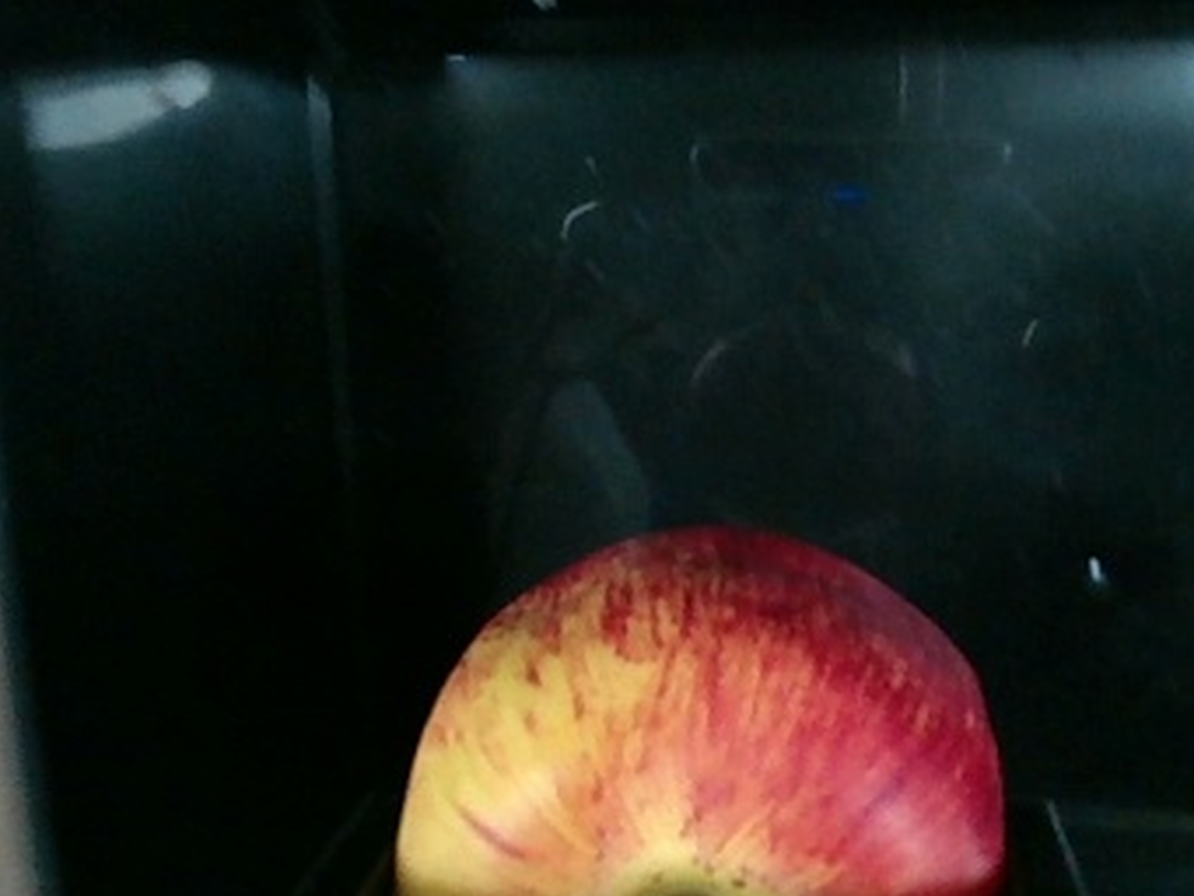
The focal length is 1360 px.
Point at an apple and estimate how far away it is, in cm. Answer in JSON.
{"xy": [705, 831], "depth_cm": 12.7}
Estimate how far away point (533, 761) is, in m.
0.129
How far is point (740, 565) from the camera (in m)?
0.149
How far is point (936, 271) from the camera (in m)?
0.259
